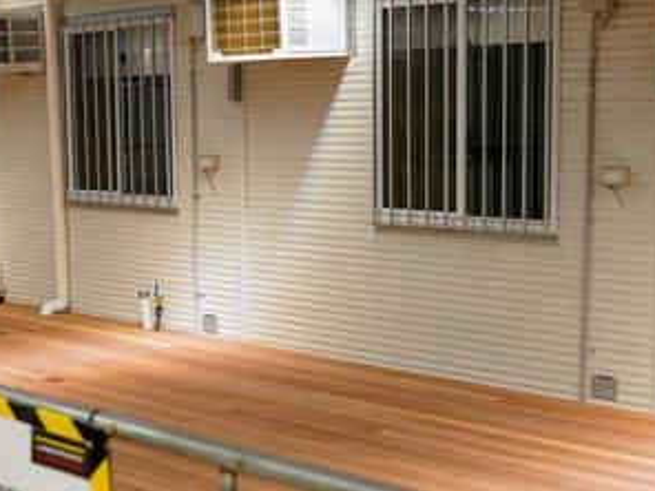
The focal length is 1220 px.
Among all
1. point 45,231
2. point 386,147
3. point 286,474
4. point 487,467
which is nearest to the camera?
point 286,474

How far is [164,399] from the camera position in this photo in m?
6.86

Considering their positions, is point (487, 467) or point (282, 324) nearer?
point (487, 467)

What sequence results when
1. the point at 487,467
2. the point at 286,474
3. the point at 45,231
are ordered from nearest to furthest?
the point at 286,474
the point at 487,467
the point at 45,231

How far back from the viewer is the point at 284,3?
7289 mm

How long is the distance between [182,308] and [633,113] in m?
3.85

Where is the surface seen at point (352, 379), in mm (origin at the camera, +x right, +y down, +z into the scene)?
(152, 807, 7363)

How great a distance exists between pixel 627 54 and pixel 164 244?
12.9 feet

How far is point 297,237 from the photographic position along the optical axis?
26.6 feet

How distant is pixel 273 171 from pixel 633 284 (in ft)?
8.85

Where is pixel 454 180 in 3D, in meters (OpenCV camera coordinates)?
(0.74, -0.38, 7.18)

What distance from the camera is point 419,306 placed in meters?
7.46

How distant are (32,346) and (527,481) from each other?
166 inches

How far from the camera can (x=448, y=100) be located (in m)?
7.13

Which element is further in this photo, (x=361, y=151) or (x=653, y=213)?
(x=361, y=151)

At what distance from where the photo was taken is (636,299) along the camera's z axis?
6.51 m

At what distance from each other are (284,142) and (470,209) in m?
1.55

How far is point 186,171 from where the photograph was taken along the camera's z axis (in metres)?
8.79

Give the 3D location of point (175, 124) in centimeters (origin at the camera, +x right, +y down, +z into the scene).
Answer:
(-110, -88, 883)

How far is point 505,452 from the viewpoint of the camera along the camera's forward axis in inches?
228

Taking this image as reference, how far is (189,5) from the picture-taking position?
27.6 ft

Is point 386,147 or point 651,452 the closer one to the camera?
point 651,452

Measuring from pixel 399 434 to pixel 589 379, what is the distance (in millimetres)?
1245
